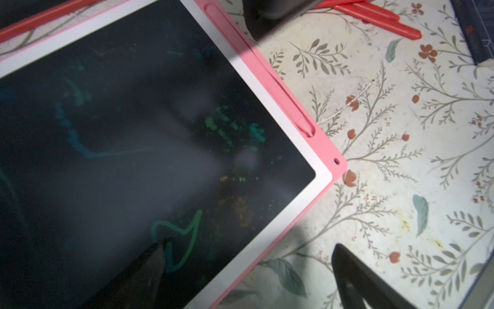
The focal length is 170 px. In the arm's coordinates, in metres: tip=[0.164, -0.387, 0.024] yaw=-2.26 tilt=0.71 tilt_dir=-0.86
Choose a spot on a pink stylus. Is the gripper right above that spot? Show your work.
Pink stylus: pixel (302, 123)
Spot straight below the gripper: (244, 247)
Gap right in the picture ≈ 0.041 m
Gap up in the picture ≈ 0.076 m
Picture right, in the arm's axes = (cos(yaw), sin(yaw)) = (cos(-2.26), sin(-2.26)) = (-0.636, -0.772)
Picture up, in the arm's axes = (-sin(yaw), cos(yaw)) = (0.772, -0.636)
Move = gap right * picture right + gap up * picture up = 0.041 * (-0.636, -0.772) + 0.076 * (0.772, -0.636) = (0.033, -0.080) m
Target = tip + move = (0.164, -0.387) + (0.033, -0.080) = (0.197, -0.467) m
Distance to move = sqrt(0.033^2 + (-0.080)^2) = 0.087 m
Lined up (within 0.02 m)? 0.087 >= 0.02, so no
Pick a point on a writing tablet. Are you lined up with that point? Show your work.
Writing tablet: pixel (133, 133)
Spot straight below the gripper: (244, 247)
Gap right in the picture ≈ -0.070 m
Gap up in the picture ≈ 0.063 m
Picture right, in the arm's axes = (cos(yaw), sin(yaw)) = (cos(-2.26), sin(-2.26)) = (-0.636, -0.772)
Picture up, in the arm's axes = (-sin(yaw), cos(yaw)) = (0.772, -0.636)
Move = gap right * picture right + gap up * picture up = -0.070 * (-0.636, -0.772) + 0.063 * (0.772, -0.636) = (0.093, 0.014) m
Target = tip + move = (0.164, -0.387) + (0.093, 0.014) = (0.257, -0.373) m
Distance to move = sqrt(0.093^2 + 0.014^2) = 0.094 m
Lined up (within 0.02 m)? 0.094 >= 0.02, so no
